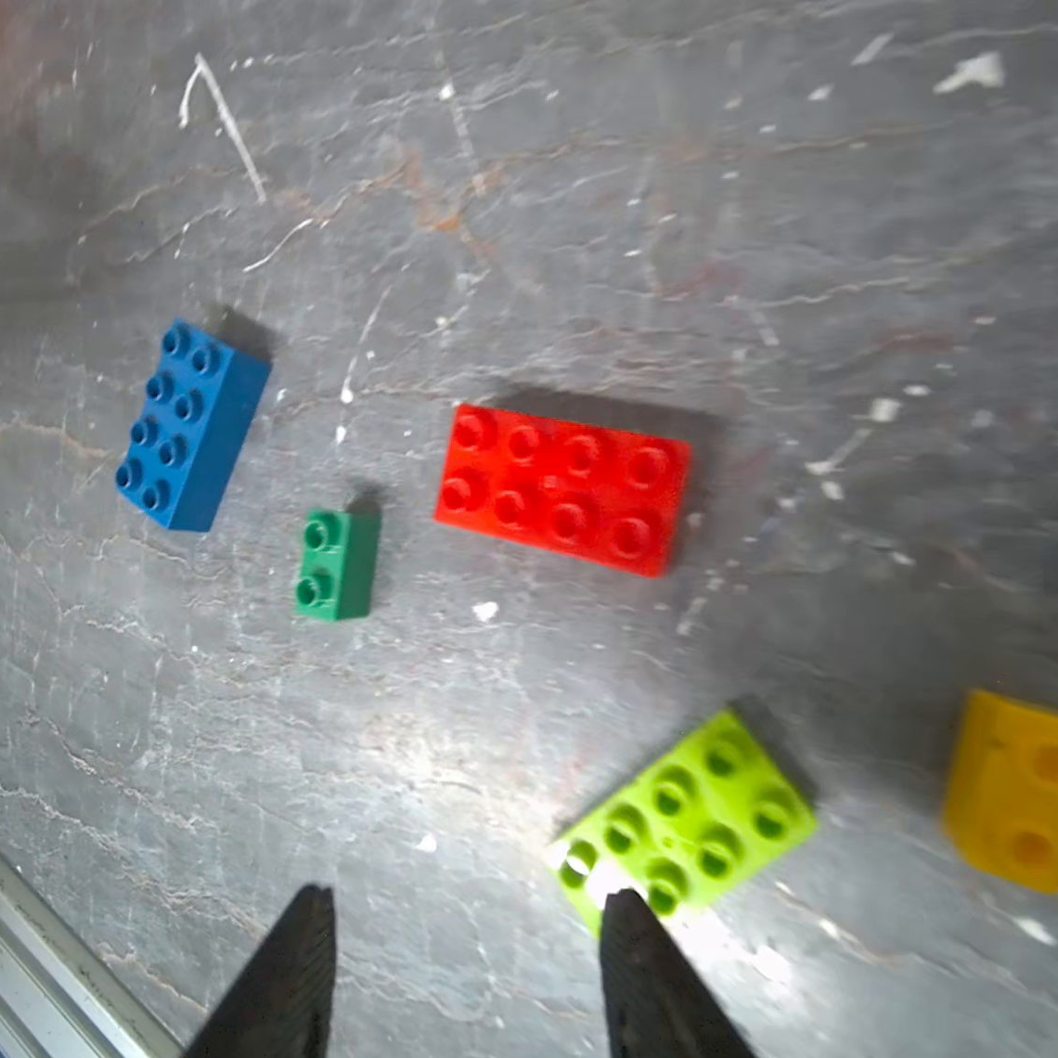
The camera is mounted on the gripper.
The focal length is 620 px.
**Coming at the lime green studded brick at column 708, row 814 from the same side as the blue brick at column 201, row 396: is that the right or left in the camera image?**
Left

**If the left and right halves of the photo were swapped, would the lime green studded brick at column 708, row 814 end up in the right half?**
No

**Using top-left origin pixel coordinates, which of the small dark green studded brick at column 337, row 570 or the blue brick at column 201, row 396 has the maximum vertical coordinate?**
The small dark green studded brick

